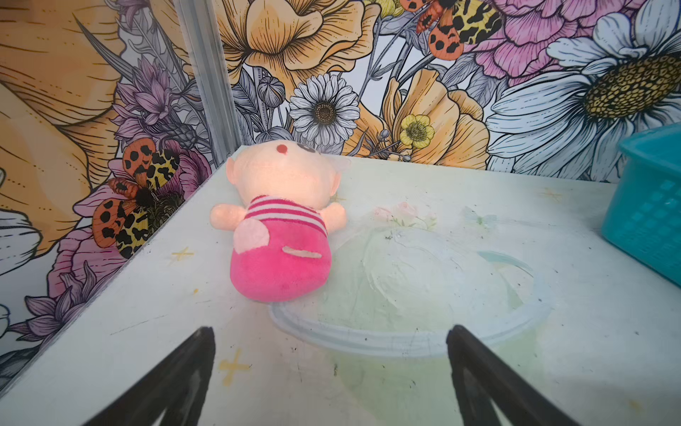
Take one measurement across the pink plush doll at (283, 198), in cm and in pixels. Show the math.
Physical size ≈ 14.8 cm
Opposite edges: (252, 299), (301, 144)
Apparent size = sqrt((301 - 252)^2 + (299 - 144)^2) = 163 px
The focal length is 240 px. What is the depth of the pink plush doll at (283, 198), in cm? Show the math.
Depth = focal length * physical size / apparent size = 240 * 14.8 / 163 = 21.8 cm
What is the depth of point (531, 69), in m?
0.344
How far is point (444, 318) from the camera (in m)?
0.213
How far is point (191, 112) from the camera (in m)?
0.384
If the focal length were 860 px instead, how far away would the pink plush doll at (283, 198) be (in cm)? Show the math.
Depth = focal length * physical size / apparent size = 860 * 14.8 / 163 = 78.1 cm
